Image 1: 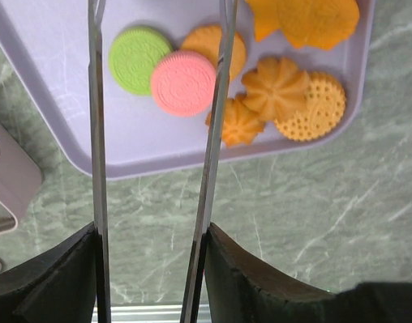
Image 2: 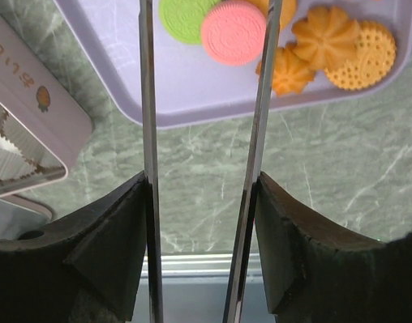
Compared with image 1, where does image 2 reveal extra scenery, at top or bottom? Bottom
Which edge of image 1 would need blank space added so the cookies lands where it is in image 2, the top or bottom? Bottom
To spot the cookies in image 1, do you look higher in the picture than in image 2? No
